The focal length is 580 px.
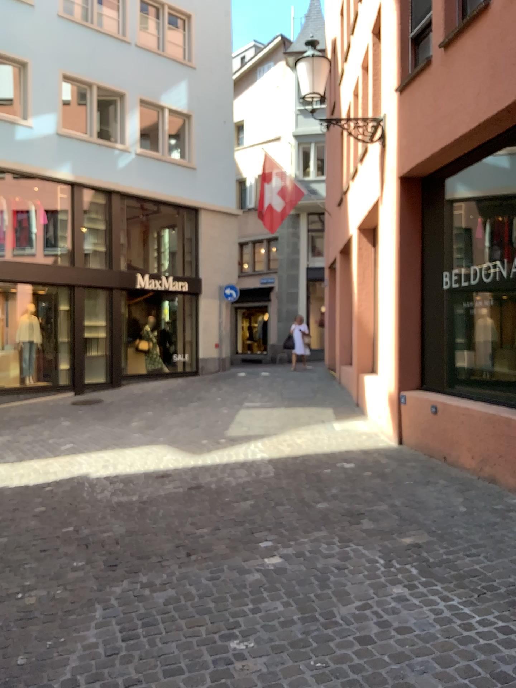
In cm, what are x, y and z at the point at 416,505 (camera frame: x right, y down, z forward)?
(125, 129, 457)

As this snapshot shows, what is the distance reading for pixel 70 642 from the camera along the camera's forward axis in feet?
9.36

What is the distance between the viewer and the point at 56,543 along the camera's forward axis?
14.1 feet

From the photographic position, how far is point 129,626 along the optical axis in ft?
9.73

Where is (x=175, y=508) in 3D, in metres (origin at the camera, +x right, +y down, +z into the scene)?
(-0.72, 1.42, 4.93)

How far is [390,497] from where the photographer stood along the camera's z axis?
4828 mm

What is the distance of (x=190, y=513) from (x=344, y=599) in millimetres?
1972

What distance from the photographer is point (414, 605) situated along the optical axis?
2.98 meters

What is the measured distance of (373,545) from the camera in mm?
3809

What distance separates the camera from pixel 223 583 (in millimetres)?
3377

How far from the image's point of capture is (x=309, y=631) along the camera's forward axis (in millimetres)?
2766

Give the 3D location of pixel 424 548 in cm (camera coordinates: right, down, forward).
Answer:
(107, 133, 371)

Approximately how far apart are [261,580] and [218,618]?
18.5 inches

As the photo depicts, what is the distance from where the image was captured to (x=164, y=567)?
3695 mm
